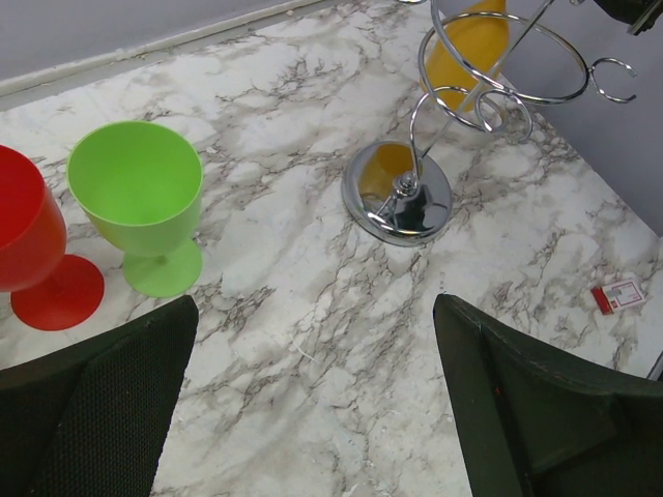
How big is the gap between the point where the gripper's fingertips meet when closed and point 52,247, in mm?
219

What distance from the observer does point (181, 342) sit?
0.435 feet

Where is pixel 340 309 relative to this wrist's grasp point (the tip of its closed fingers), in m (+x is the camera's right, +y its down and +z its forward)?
(0.013, 0.042, 0.297)

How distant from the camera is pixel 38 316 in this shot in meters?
0.36

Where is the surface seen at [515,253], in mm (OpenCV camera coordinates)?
(243, -1, 546)

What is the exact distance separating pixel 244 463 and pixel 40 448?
0.33 meters

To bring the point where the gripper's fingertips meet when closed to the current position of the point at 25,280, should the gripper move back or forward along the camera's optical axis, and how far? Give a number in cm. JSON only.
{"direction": "forward", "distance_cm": 11.7}

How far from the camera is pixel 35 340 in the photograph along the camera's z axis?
13.99 inches

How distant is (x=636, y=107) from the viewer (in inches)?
24.02

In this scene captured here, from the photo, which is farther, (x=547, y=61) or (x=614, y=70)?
(x=547, y=61)

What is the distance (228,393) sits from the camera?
38.2cm

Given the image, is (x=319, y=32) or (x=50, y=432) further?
(x=319, y=32)

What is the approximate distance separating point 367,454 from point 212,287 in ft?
0.74

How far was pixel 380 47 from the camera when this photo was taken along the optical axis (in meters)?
0.63

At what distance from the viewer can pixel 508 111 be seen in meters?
0.66

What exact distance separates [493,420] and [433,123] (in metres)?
0.56

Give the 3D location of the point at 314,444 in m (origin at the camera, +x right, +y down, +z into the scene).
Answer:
(-0.020, 0.182, 0.385)

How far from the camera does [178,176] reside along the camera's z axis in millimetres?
306

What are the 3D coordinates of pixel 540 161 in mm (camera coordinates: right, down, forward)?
(322, -146, 634)

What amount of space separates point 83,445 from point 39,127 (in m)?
0.47

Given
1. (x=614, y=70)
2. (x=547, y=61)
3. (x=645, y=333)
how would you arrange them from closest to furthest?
(x=645, y=333) < (x=614, y=70) < (x=547, y=61)

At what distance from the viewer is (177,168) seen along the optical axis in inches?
11.91

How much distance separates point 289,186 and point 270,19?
0.953 ft

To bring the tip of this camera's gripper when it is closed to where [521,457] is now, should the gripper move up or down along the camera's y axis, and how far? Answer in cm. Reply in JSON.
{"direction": "down", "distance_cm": 2.4}

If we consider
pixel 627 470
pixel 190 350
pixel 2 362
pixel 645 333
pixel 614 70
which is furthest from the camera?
pixel 614 70

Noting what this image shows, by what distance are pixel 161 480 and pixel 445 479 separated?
0.27 meters

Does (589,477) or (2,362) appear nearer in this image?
(589,477)
